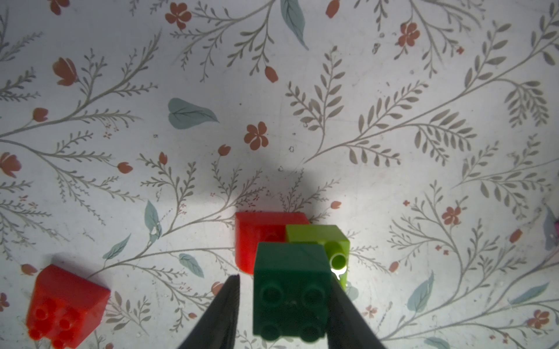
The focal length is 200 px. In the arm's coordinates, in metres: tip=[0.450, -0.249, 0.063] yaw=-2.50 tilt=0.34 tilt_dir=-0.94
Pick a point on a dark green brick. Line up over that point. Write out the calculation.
Dark green brick: at (290, 290)
Spot straight below the gripper: (279, 284)
Offset right in the image ~ 0.004 m
Offset up in the image ~ 0.009 m, ignoring height (the point only appears below the landing spot because of the viewpoint)
Image right, in the arm's axes = (cos(yaw), sin(yaw)) = (cos(-2.50), sin(-2.50)) = (-0.801, -0.598)
Image up, in the arm's axes = (-sin(yaw), cos(yaw)) = (0.598, -0.801)
Move = offset right * image right + offset up * image up = 0.004 * (-0.801, -0.598) + 0.009 * (0.598, -0.801) = (0.002, -0.010) m
New position = tip + move = (0.450, -0.249) + (0.002, -0.010) = (0.452, -0.259) m
Length of the move = sqrt(0.002**2 + (-0.010)**2) = 0.010 m
Lined up already (within 0.02 m)? 0.010 < 0.02, so yes
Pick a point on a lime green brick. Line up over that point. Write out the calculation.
Lime green brick: at (315, 234)
Spot straight below the gripper: (279, 284)
Offset right in the image ~ 0.019 m
Offset up in the image ~ 0.019 m
Image right, in the arm's axes = (cos(yaw), sin(yaw)) = (cos(-2.50), sin(-2.50)) = (-0.801, -0.598)
Image up, in the arm's axes = (-sin(yaw), cos(yaw)) = (0.598, -0.801)
Move = offset right * image right + offset up * image up = 0.019 * (-0.801, -0.598) + 0.019 * (0.598, -0.801) = (-0.004, -0.027) m
New position = tip + move = (0.450, -0.249) + (-0.004, -0.027) = (0.446, -0.276) m
Length of the move = sqrt((-0.004)**2 + (-0.027)**2) = 0.027 m
Lined up already (within 0.02 m)? 0.027 >= 0.02, so no
